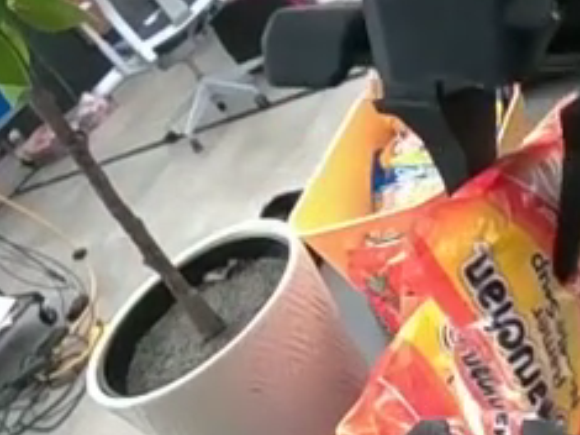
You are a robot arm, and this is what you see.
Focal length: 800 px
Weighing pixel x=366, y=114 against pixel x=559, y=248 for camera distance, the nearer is pixel x=559, y=248.
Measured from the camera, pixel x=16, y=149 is 590.2 cm away.
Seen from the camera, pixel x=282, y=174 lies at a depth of 327.8 cm.
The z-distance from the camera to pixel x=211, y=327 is 42.6 cm.
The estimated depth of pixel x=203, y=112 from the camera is 441.8 cm.
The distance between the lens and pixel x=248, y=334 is 37.1 cm.
